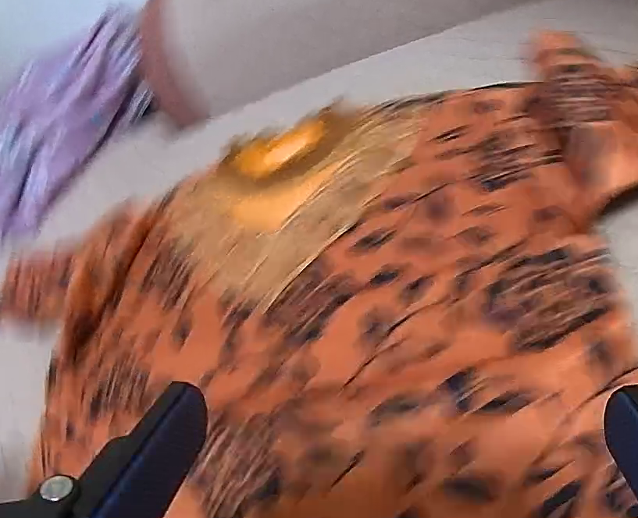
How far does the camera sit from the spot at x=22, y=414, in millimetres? 400 mm
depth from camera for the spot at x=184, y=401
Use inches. 4.2 in
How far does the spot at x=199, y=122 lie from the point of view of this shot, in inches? 21.5 in
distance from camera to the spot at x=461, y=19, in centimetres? 48.3 cm
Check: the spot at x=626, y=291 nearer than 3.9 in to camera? No
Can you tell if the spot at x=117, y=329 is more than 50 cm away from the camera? No
